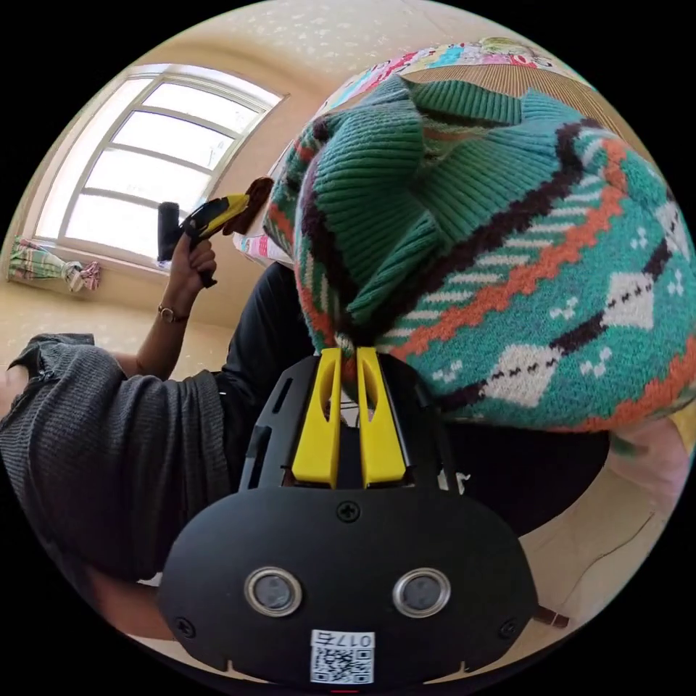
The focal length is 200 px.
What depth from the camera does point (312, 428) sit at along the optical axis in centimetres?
7.4

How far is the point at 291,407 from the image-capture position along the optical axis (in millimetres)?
81

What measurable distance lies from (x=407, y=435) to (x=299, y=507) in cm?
4.5

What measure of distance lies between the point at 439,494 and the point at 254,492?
0.172 ft

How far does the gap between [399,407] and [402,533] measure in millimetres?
49

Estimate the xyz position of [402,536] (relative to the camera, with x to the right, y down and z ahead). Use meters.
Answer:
(0.013, 0.045, 0.038)

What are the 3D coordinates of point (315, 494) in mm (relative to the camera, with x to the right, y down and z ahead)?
(-9, 38, 48)

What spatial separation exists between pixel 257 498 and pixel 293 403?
4.2 cm

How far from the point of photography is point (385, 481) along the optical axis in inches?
2.32

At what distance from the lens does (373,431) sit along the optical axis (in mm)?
73

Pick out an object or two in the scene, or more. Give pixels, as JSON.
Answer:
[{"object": "green sweater", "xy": [507, 238]}]

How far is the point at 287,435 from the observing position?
0.231 ft

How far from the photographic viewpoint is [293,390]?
0.291 feet

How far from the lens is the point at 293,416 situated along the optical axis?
0.08 m

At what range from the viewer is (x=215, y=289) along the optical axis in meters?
1.45
